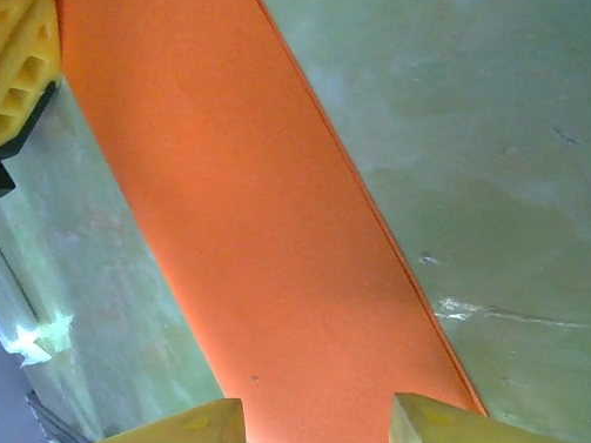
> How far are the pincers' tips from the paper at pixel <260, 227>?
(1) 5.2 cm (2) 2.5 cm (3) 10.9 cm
(1)
